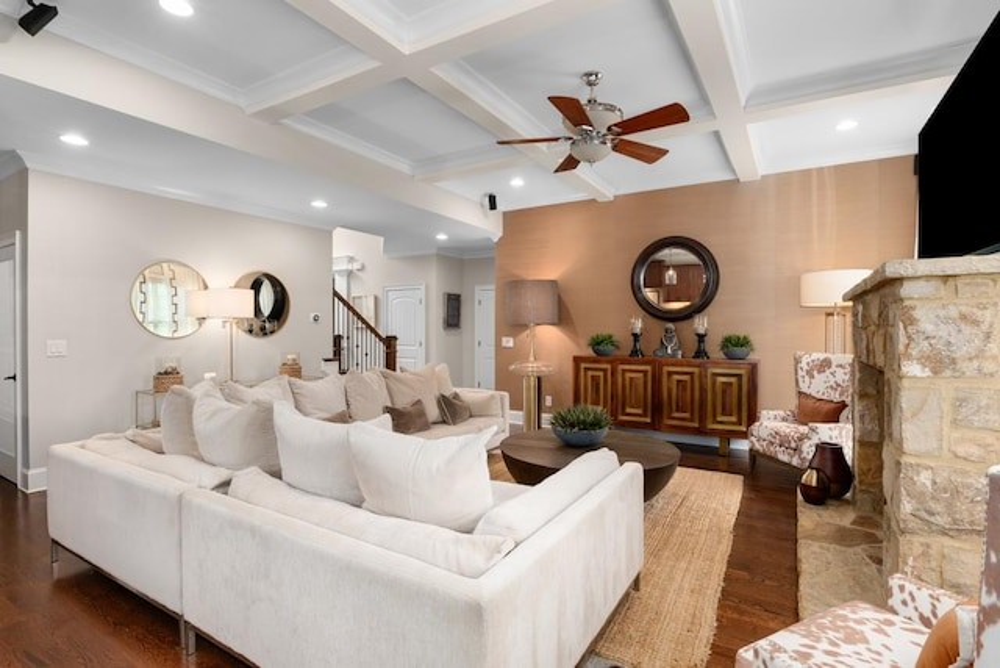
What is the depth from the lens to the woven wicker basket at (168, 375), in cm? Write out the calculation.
Edge pixels: (165, 358), (165, 392)
True size across the line of sight ~ 30.2 cm
Size in pixels = 392 - 358 = 34 px
Focal length ~ 510 px
Depth = focal length * true size / size in pixels = 510 * 30.2 / 34 = 453.0 cm
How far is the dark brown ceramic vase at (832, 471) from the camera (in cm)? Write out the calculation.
Edge pixels: (820, 442), (843, 497)
True size across the line of sight ~ 34.7 cm
Size in pixels = sqrt((843 - 820)**2 + (497 - 442)**2) = 60 px
Depth = focal length * true size / size in pixels = 510 * 34.7 / 60 = 294.9 cm
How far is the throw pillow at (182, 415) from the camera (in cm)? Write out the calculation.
Edge pixels: (201, 381), (201, 458)
True size across the line of sight ~ 36.4 cm
Size in pixels = 458 - 381 = 77 px
Depth = focal length * true size / size in pixels = 510 * 36.4 / 77 = 241.1 cm
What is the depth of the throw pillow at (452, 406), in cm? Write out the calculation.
Edge pixels: (438, 408), (470, 408)
True size across the line of sight ~ 27.1 cm
Size in pixels = 470 - 438 = 32 px
Depth = focal length * true size / size in pixels = 510 * 27.1 / 32 = 431.9 cm
